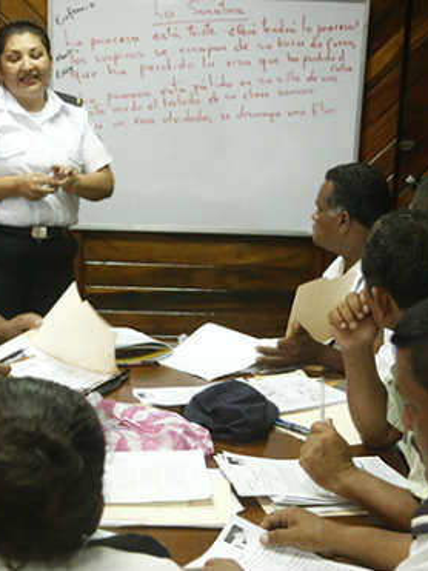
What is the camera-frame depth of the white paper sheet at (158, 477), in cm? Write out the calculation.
Edges: (103, 478), (208, 476)
True size across the line of sight: about 19.2 cm
Apparent size = sqrt((208 - 103)^2 + (478 - 476)^2) = 105 px
Focal length: about 770 px
Depth = focal length * true size / apparent size = 770 * 19.2 / 105 = 140.8 cm
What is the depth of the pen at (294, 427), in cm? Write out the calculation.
Edges: (275, 422), (309, 433)
True size across the line of sight: about 7.7 cm
Apparent size = sqrt((309 - 275)^2 + (433 - 422)^2) = 36 px
Depth = focal length * true size / apparent size = 770 * 7.7 / 36 = 164.7 cm
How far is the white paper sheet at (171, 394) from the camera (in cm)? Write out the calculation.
Edges: (133, 389), (211, 384)
True size across the line of sight: about 19.2 cm
Apparent size = sqrt((211 - 133)^2 + (389 - 384)^2) = 78 px
Depth = focal length * true size / apparent size = 770 * 19.2 / 78 = 189.5 cm
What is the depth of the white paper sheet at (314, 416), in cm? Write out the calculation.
Edges: (281, 415), (361, 444)
True size across the line of sight: about 19.0 cm
Apparent size = sqrt((361 - 281)^2 + (444 - 415)^2) = 85 px
Depth = focal length * true size / apparent size = 770 * 19.0 / 85 = 172.1 cm
